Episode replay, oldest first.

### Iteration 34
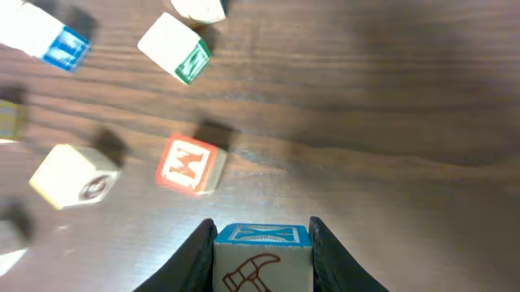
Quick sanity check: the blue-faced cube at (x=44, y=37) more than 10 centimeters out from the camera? Yes.
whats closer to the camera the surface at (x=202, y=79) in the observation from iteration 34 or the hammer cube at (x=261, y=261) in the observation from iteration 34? The hammer cube at (x=261, y=261) in the observation from iteration 34.

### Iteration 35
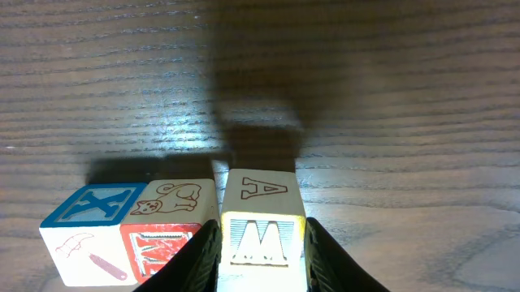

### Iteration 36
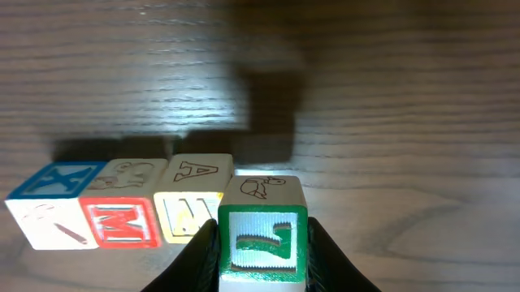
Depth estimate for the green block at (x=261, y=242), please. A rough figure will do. Roughly 9 centimeters.
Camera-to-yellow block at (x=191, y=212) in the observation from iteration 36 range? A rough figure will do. Roughly 11 centimeters.
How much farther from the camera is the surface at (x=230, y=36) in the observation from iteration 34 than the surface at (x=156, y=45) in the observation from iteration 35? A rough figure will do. 10 centimeters.

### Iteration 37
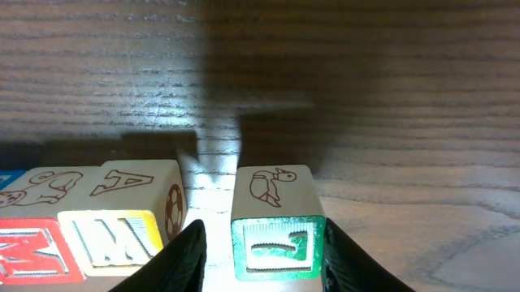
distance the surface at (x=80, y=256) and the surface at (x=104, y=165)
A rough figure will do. Roughly 3 centimeters.
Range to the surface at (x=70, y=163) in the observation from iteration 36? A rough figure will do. Roughly 13 centimeters.
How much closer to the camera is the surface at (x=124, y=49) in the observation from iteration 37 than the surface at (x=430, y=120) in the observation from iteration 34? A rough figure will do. 9 centimeters.
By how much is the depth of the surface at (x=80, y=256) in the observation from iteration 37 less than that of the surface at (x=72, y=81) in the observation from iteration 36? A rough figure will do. 3 centimeters.
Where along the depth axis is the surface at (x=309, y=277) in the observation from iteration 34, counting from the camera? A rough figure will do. Roughly 8 centimeters.
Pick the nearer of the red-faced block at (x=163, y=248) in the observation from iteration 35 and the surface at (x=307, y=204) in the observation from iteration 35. The red-faced block at (x=163, y=248) in the observation from iteration 35.
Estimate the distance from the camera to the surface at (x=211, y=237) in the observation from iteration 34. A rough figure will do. Roughly 8 centimeters.
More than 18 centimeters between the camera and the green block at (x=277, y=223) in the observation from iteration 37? No.
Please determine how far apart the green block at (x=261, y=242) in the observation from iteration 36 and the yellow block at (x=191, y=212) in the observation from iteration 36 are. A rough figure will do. Roughly 4 centimeters.
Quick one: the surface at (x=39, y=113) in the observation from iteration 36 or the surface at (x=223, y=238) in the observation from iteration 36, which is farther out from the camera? The surface at (x=39, y=113) in the observation from iteration 36.
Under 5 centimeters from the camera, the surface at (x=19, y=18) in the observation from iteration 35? No.
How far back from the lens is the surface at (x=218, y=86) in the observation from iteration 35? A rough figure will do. Roughly 10 centimeters.
